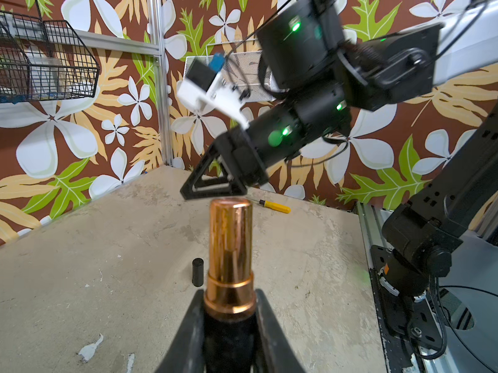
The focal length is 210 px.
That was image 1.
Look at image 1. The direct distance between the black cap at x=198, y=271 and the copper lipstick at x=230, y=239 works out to 13.0 in.
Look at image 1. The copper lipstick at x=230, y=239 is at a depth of 2.8 in.
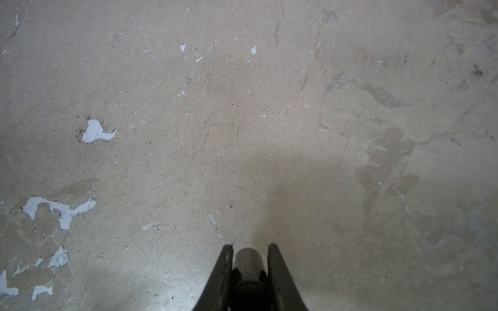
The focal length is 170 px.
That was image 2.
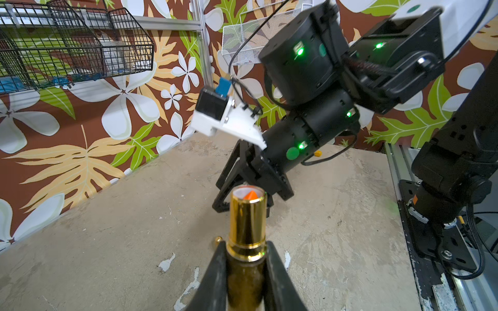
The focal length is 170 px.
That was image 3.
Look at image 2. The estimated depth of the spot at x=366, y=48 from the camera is 6.7 in.
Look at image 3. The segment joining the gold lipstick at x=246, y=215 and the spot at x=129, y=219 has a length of 17.6 in.
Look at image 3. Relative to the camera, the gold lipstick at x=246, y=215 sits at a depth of 2.8 in.
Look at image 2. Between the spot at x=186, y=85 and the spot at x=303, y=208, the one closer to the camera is the spot at x=303, y=208.
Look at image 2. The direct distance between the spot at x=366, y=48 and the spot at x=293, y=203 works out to 6.2 in.
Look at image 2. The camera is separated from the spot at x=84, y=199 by 5.8 in.
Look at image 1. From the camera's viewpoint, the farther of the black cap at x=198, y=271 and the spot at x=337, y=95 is the black cap at x=198, y=271.
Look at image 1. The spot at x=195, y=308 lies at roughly 3.1 in from the camera.
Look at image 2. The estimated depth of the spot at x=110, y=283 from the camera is 5.2 in.
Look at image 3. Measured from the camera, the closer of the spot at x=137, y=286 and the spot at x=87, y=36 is the spot at x=137, y=286.
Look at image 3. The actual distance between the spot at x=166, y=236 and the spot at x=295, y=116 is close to 13.4 in.
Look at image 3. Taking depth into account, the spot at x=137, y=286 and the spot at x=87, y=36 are 21.4 in apart.
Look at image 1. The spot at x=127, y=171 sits 28.2 in from the camera.
